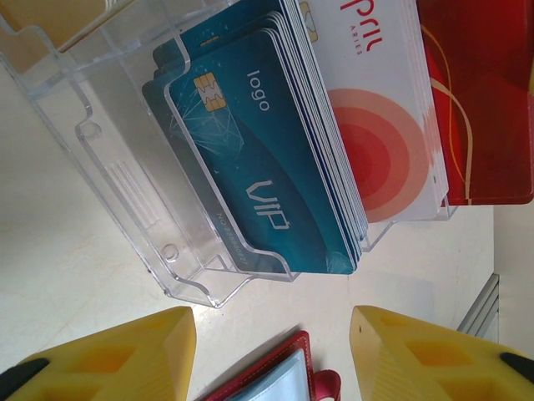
With respect to the gripper tips, the lateral displacement of the credit cards located at (275, 167) is 1 mm to the right.
The end-effector-frame vertical offset from the gripper line to the credit cards located at (275, 167) comes out to 35 mm up.
